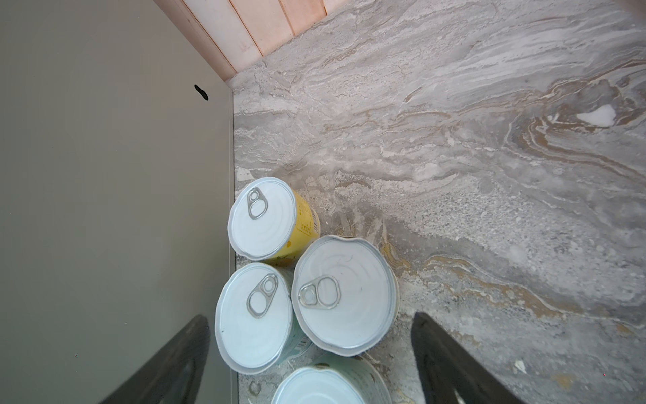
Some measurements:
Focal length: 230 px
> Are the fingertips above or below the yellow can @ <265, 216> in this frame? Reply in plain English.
In the frame, the fingertips are below the yellow can @ <265, 216>.
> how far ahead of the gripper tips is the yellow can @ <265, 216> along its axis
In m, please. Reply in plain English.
The axial distance from the jaws to the yellow can @ <265, 216> is 0.119 metres.
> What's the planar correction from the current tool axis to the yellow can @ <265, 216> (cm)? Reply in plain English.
Aligning the claw with the yellow can @ <265, 216> in the end effector's frame takes 3.6 centimetres to the left and 2.1 centimetres down.
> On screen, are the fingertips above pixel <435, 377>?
Yes.
